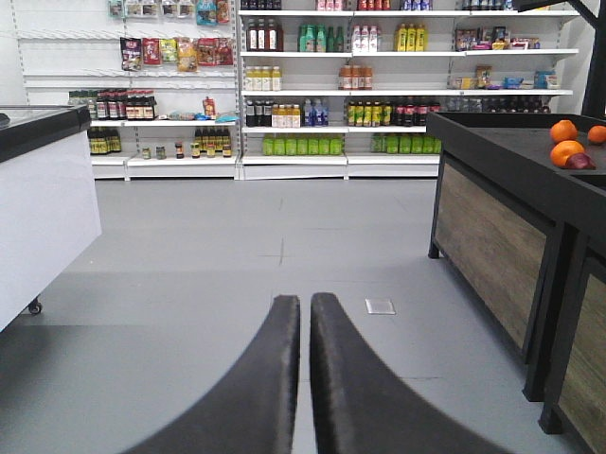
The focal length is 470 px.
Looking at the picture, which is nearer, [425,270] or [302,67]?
[425,270]

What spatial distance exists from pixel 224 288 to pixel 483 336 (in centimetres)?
111.1

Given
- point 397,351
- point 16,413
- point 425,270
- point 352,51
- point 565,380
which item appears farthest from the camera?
point 352,51

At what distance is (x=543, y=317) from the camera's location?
136.1 cm

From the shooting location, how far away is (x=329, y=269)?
2339 millimetres

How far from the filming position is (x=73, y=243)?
1.664 meters

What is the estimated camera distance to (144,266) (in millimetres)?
2372

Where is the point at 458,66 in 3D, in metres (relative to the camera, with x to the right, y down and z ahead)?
(1.360, -1.241, 4.033)

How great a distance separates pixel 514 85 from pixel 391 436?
4438 mm

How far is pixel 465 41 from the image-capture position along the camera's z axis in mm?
3921

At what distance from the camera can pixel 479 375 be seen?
1573 mm

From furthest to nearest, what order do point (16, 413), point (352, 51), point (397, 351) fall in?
point (352, 51) → point (397, 351) → point (16, 413)

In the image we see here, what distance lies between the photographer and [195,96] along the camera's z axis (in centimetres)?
409.5

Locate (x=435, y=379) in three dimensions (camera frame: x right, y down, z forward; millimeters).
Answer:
(446, 558, 1554)

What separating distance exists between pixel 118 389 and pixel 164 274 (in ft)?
2.685

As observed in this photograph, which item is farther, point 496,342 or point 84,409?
point 496,342

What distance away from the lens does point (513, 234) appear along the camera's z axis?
1.546 m

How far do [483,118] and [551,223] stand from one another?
104.7 centimetres

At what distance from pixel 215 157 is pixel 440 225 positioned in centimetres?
228.1

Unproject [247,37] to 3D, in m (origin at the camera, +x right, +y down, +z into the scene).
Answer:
(-0.414, -1.380, 3.726)

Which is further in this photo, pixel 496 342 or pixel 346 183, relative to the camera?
pixel 346 183

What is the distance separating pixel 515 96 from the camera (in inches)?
156.93

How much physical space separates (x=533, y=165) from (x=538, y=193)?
0.074m
